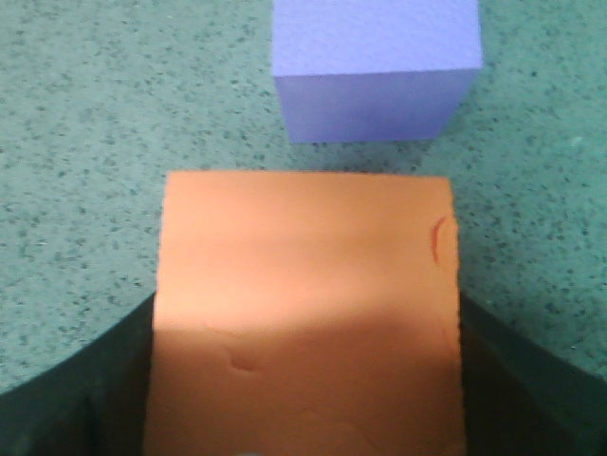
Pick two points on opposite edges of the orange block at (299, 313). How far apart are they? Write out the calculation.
True span: about 6.1 cm
Endpoints: (155, 313), (458, 313)
Apparent span = 458 - 155 = 303 px
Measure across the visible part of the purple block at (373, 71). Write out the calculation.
True span: about 6.0 cm
Endpoints: (272, 71), (477, 71)
Apparent span = 477 - 272 = 205 px
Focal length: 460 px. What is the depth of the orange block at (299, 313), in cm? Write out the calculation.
Distance = focal length * true span / apparent span = 460 * 6.1 / 303 = 9.3 cm
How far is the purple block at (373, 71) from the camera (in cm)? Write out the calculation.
Distance = focal length * true span / apparent span = 460 * 6.0 / 205 = 13.5 cm
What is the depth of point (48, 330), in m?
0.189
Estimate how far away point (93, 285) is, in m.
0.192
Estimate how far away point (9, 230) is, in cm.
19.9
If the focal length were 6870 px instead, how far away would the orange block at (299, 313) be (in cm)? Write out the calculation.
Distance = focal length * true span / apparent span = 6870 * 6.1 / 303 = 138.3 cm
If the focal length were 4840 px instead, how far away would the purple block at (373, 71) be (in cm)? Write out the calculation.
Distance = focal length * true span / apparent span = 4840 * 6.0 / 205 = 141.7 cm
